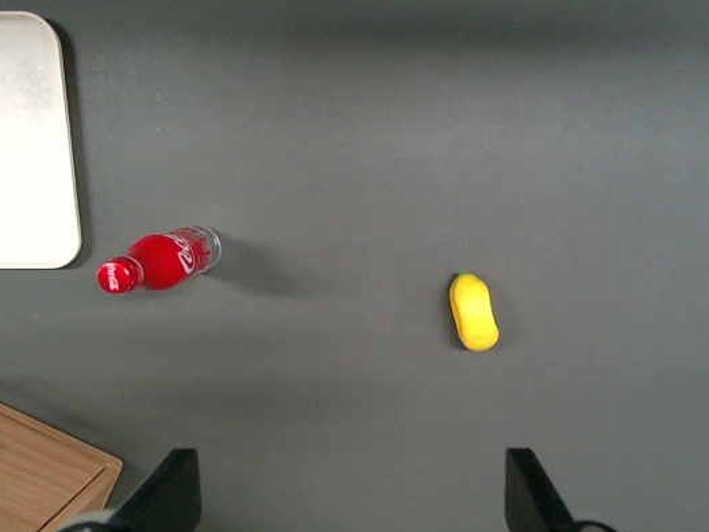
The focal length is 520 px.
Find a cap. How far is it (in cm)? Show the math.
Pixel: (119, 276)
Opposite edges: (114, 258), (125, 290)
Span in pixels = √((125 - 114)² + (290 - 258)²) = 34 px
Actual span ≈ 2.6 cm
Distance from the camera = focal length × actual span / span in pixels = 520 × 2.6 / 34 = 39.8 cm
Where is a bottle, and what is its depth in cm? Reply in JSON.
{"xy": [161, 259], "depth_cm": 44.9}
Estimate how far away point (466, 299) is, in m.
0.54
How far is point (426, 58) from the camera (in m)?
0.55
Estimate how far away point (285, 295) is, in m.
0.59
